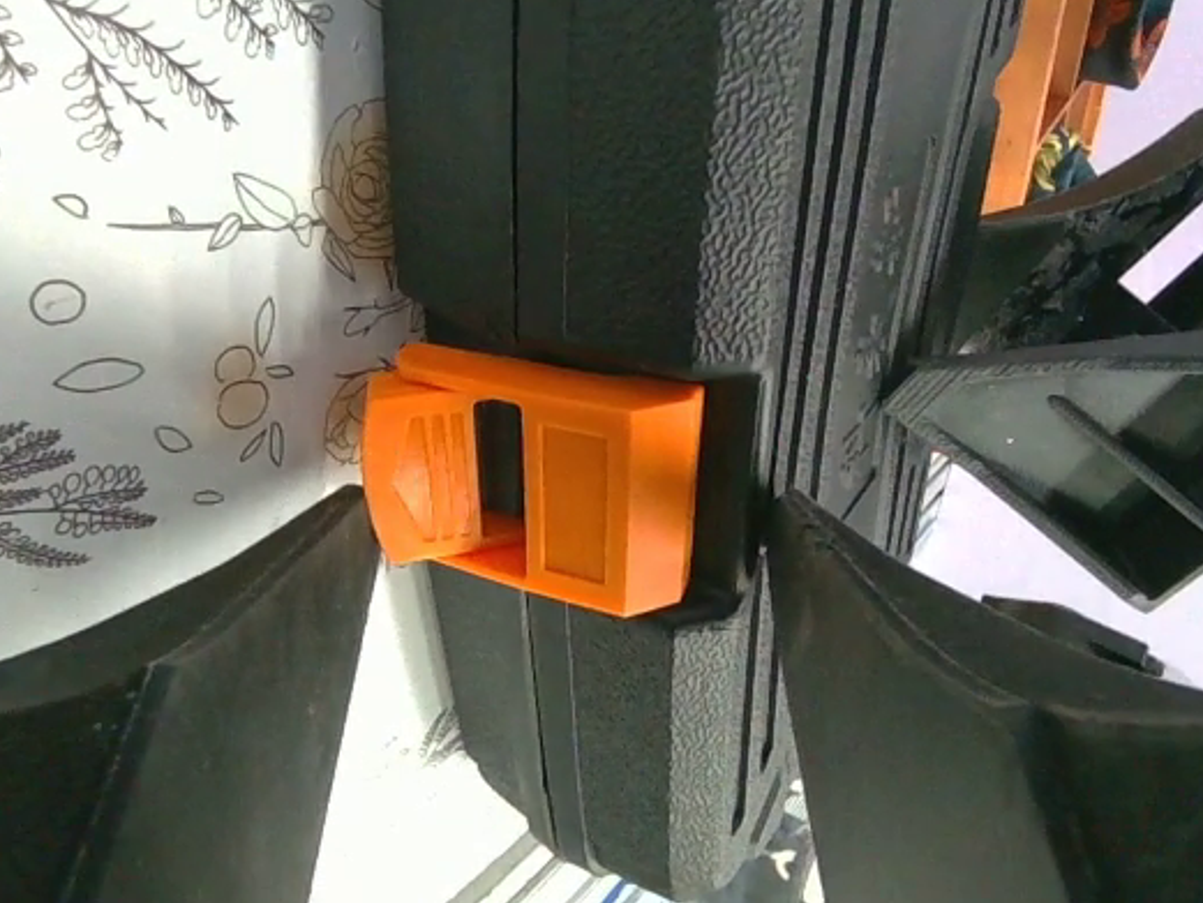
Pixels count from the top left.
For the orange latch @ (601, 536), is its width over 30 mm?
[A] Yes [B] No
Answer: A
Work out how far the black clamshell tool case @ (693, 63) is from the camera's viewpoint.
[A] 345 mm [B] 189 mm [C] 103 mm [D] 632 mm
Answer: C
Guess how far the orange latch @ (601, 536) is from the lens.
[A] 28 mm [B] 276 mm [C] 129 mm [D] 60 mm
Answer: C
